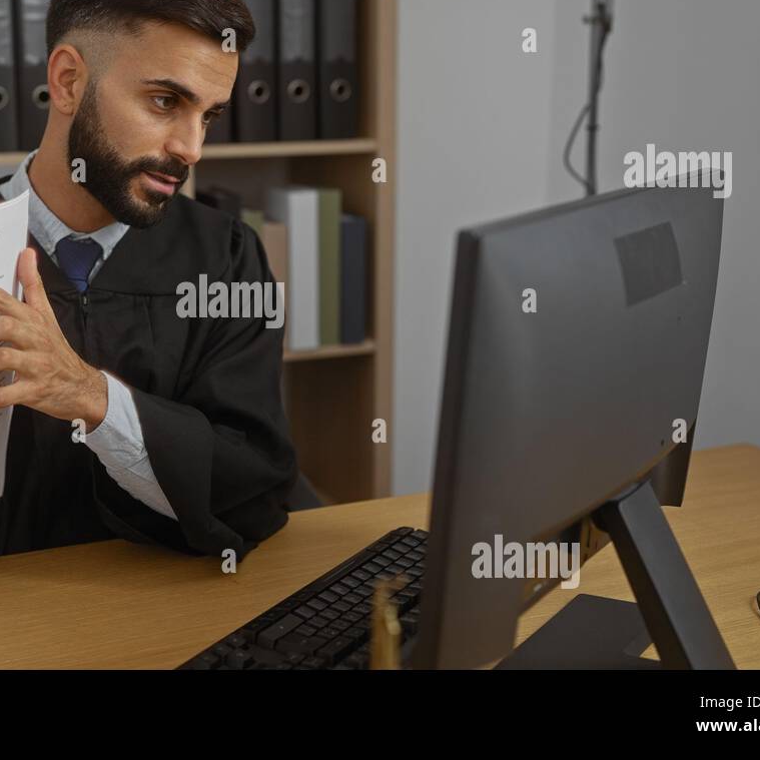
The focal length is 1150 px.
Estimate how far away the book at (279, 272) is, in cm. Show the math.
Opposite edges: (263, 221), (289, 347)
True size ≈ 29.8 cm
Size in the image = √((289 - 263)² + (347 - 221)²) = 129 px
Depth = focal length · true size / size in the image = 1150 · 29.8 / 129 = 265.7 cm
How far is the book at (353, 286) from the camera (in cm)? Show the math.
Opposite edges: (354, 215), (353, 344)
True size ≈ 30.8 cm
Size in the image = √((354 - 353)² + (344 - 215)²) = 129 px
Depth = focal length · true size / size in the image = 1150 · 30.8 / 129 = 274.6 cm
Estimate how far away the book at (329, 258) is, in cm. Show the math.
Opposite edges: (329, 189), (330, 345)
True size ≈ 36.9 cm
Size in the image = √((330 - 329)² + (345 - 189)²) = 156 px
Depth = focal length · true size / size in the image = 1150 · 36.9 / 156 = 272.0 cm
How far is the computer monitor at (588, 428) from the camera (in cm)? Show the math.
Opposite edges: (579, 198), (579, 670)
True size ≈ 38.2 cm
Size in the image = 670 - 198 = 472 px
Depth = focal length · true size / size in the image = 1150 · 38.2 / 472 = 93.1 cm
